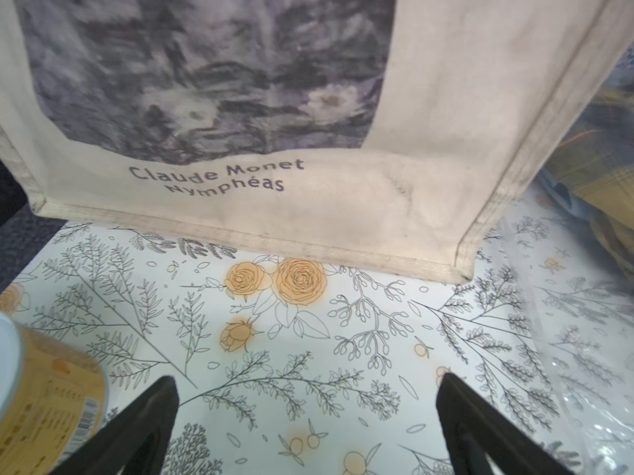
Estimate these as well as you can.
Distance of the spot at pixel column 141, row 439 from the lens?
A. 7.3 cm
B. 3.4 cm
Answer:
A
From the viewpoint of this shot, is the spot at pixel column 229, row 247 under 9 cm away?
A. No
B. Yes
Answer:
A
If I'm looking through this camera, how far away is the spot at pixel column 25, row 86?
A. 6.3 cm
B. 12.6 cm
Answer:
B
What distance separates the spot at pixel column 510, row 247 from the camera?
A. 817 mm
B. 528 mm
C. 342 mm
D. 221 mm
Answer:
D
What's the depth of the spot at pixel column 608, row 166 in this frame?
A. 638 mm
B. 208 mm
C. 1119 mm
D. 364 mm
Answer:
B
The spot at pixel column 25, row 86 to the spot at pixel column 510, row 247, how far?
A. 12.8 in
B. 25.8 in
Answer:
A
